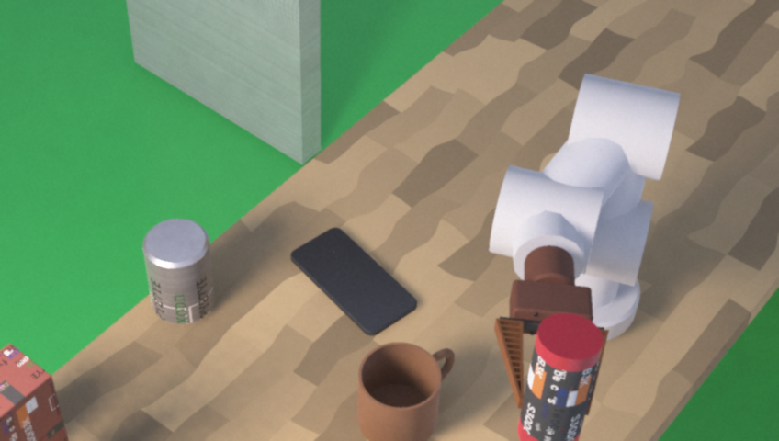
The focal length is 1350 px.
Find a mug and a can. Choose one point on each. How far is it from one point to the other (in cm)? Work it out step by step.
Mug: at (400, 387), depth ≈ 151.6 cm
Can: at (179, 271), depth ≈ 149.5 cm
Gap across the image ≈ 27.9 cm
Depth gap = 151.6 - 149.5 = 2.1 cm
Distance = √(gap across the image² + depth gap²) = √(27.9² + 2.1²) = 28.0 cm
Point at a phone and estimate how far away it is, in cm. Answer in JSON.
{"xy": [354, 281], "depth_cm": 161.2}
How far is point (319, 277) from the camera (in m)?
1.615
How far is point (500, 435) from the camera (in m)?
1.482
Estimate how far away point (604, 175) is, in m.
1.434
